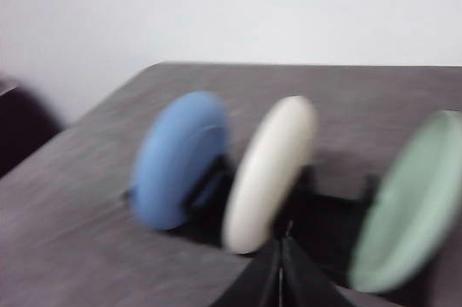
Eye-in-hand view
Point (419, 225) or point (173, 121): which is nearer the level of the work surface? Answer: point (419, 225)
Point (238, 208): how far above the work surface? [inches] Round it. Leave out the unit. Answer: 6
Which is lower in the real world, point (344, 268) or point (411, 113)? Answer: point (411, 113)
